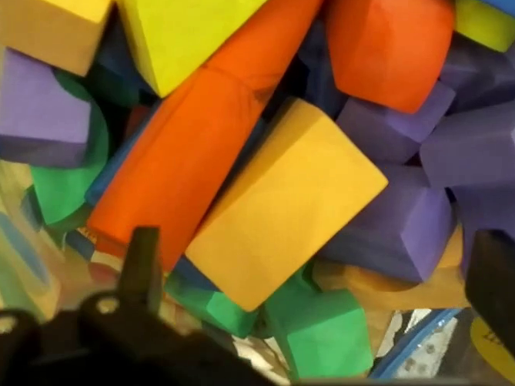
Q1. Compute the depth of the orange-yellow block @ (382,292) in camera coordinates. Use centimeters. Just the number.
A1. 28.5

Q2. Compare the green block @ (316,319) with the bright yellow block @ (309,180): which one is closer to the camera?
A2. bright yellow block

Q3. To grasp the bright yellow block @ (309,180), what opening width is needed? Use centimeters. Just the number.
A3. 4.2

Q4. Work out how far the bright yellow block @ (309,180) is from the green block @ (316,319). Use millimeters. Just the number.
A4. 81

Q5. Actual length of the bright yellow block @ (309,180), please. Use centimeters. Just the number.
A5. 7.3

